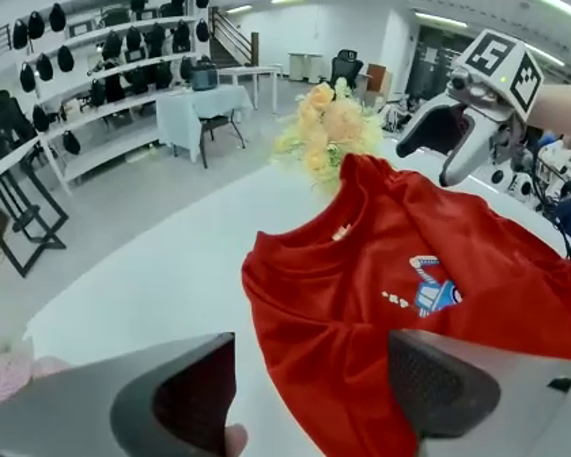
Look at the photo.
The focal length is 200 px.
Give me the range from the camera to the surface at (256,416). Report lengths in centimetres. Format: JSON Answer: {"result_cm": 10.4}
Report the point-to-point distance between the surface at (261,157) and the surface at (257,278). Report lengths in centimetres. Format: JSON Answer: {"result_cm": 208.3}
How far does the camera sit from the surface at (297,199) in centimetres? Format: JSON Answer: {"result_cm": 25.4}
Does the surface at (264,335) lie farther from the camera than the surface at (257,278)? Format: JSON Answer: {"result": false}
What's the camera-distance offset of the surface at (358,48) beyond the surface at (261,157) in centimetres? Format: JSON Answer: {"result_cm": 155.2}
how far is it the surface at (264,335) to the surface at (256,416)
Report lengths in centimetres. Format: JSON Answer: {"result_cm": 5.6}
